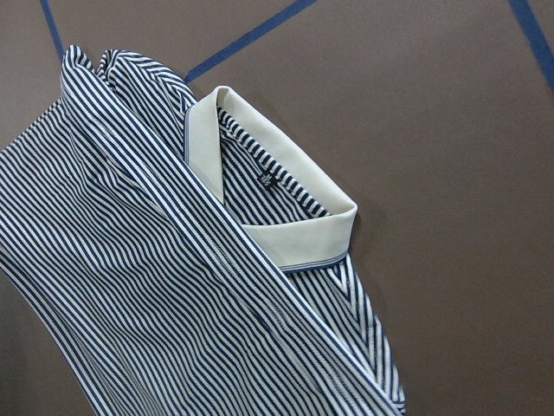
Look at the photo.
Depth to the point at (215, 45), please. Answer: The point at (215, 45) appears at a camera distance of 36.2 centimetres.
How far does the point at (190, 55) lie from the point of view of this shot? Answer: The picture puts the point at (190, 55) at a depth of 37.1 centimetres.
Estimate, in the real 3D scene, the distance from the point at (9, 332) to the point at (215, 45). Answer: Measured in 3D, the distance from the point at (9, 332) to the point at (215, 45) is 40.9 centimetres.
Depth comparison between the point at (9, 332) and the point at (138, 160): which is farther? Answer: Comparing the point at (138, 160) and the point at (9, 332), the more distant object is the point at (9, 332).
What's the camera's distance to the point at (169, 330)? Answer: The point at (169, 330) has a depth from the camera of 36.2 centimetres.
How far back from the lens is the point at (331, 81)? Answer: The picture puts the point at (331, 81) at a depth of 32.2 centimetres.
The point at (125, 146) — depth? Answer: From the viewpoint of this photo, the point at (125, 146) is 35.3 centimetres away.
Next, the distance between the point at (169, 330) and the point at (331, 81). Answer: The 3D distance between the point at (169, 330) and the point at (331, 81) comes to 25.8 centimetres.
